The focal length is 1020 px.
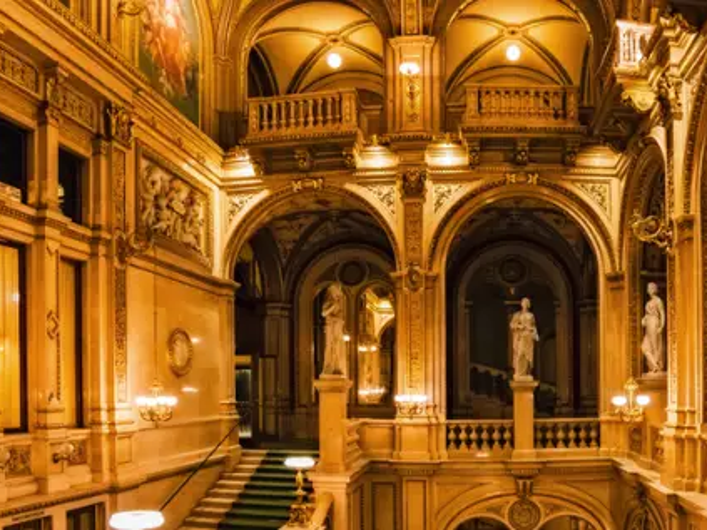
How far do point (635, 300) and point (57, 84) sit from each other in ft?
33.3

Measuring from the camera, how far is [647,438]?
50.3 ft

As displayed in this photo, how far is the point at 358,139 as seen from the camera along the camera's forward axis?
748 inches

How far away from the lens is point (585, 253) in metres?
24.9

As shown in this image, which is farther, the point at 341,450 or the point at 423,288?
the point at 423,288

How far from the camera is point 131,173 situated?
16.0 meters

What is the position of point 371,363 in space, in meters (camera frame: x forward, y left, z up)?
(28.44, -0.53, -2.74)

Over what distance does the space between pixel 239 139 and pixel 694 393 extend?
11456 mm

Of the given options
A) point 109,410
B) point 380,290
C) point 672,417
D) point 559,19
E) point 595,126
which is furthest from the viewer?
point 380,290

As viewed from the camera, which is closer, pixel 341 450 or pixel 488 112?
pixel 341 450

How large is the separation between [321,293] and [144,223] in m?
10.7

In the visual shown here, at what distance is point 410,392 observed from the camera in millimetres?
19012

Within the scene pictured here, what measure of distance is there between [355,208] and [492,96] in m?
4.37

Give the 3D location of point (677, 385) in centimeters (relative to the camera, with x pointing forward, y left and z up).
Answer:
(1227, -401, -150)

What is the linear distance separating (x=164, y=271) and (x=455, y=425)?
20.3 feet

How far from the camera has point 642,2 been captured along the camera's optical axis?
15.3m

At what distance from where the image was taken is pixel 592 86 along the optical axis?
787 inches

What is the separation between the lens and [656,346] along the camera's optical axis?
15.8 metres

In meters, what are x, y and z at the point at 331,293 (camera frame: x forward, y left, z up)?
(17.85, 0.36, -0.49)

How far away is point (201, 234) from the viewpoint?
1957 centimetres

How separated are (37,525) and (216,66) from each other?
1021 cm

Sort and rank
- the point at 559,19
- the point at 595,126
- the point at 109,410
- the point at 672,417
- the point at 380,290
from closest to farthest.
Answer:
the point at 672,417, the point at 109,410, the point at 595,126, the point at 559,19, the point at 380,290

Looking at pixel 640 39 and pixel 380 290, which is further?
pixel 380 290
